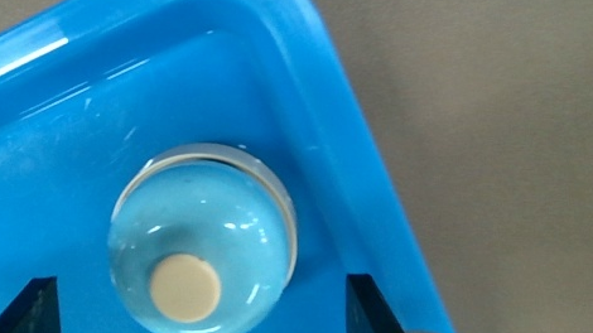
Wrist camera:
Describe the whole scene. A bright blue tray with raised edges lies on a plain brownish-grey surface. Inside it is a shiny light blue rounded object with a cream circle, with a pale rim showing behind it. Two dark gripper fingertips, spread apart, poke in from the bottom edge.
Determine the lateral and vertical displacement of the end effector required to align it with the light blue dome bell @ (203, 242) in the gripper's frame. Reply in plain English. Adjust 2 mm to the right and 24 mm up.
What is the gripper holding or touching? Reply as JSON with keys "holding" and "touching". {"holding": null, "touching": null}
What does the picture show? A glossy light blue rounded object with a cream circle on it sits in a bright blue tray, with dark gripper fingertips at the bottom edge.
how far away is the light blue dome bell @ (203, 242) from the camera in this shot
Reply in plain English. I'd estimate 139 mm.
